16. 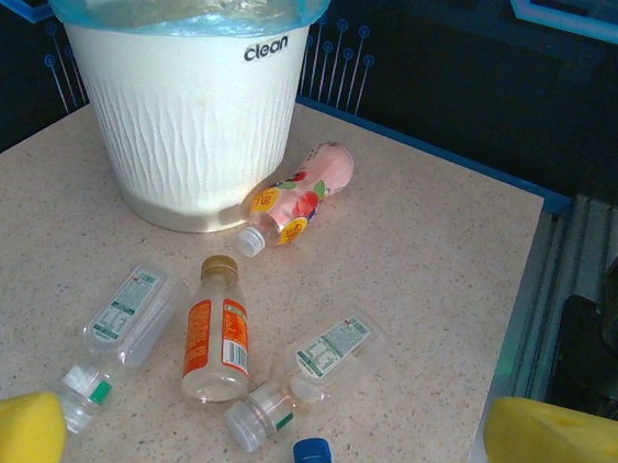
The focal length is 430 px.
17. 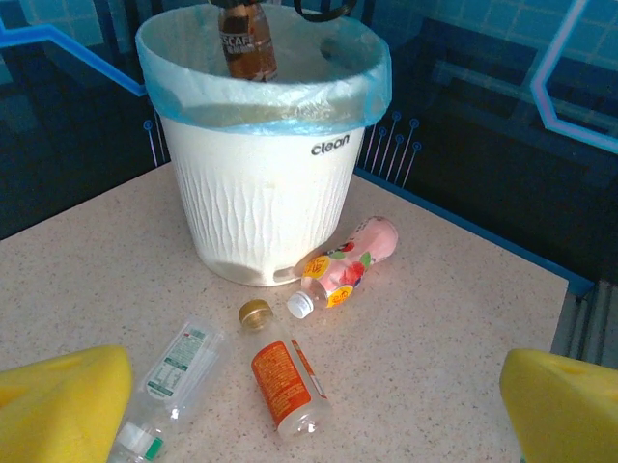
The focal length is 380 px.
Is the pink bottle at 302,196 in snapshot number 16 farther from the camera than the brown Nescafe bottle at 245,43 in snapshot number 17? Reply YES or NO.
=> YES.
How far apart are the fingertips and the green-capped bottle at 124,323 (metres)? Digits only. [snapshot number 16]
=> 0.316
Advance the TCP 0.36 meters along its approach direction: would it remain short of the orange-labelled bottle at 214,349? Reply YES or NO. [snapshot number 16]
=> NO.
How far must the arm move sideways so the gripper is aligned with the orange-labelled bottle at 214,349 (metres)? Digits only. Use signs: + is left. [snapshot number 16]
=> +0.050
